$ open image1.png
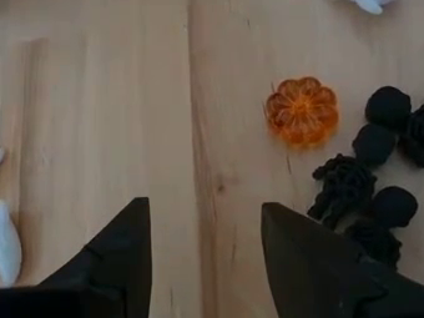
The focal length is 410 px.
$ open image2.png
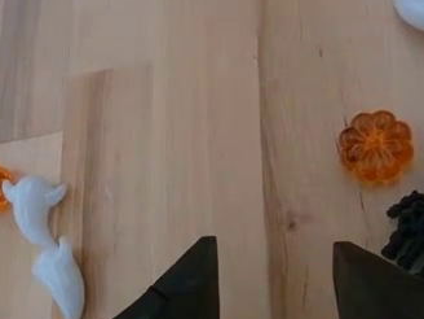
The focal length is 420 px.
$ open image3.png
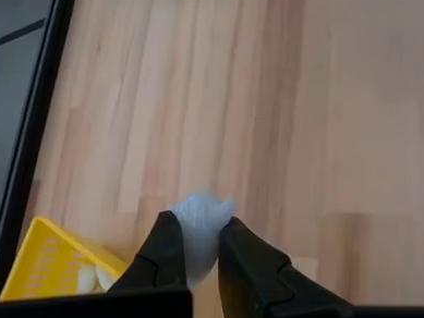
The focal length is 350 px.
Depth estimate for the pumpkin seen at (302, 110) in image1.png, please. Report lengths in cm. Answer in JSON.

{"result_cm": 13.2}

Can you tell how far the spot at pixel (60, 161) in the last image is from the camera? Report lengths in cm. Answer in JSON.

{"result_cm": 33.9}

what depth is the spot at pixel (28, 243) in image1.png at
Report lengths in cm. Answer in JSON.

{"result_cm": 16.1}

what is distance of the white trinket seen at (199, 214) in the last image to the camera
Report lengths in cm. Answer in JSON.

{"result_cm": 10.0}

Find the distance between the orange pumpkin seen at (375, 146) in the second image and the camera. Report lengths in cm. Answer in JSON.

{"result_cm": 12.5}

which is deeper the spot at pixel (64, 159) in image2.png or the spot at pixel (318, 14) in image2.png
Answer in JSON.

{"result": "spot at pixel (64, 159) in image2.png"}

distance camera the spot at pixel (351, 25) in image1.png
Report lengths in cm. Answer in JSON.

{"result_cm": 14.1}

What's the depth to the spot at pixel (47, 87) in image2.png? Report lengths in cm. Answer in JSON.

{"result_cm": 20.8}

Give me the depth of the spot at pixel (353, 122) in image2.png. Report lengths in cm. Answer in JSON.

{"result_cm": 13.1}

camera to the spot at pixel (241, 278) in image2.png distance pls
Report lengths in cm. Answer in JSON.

{"result_cm": 14.2}

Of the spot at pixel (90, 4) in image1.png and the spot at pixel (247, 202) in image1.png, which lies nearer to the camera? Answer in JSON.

{"result": "spot at pixel (247, 202) in image1.png"}

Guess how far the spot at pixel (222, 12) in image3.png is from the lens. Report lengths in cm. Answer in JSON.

{"result_cm": 28.2}

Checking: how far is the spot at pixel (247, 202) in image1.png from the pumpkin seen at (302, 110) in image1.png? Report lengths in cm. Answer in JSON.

{"result_cm": 3.6}

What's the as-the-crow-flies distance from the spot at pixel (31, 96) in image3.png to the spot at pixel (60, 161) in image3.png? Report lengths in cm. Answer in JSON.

{"result_cm": 8.9}

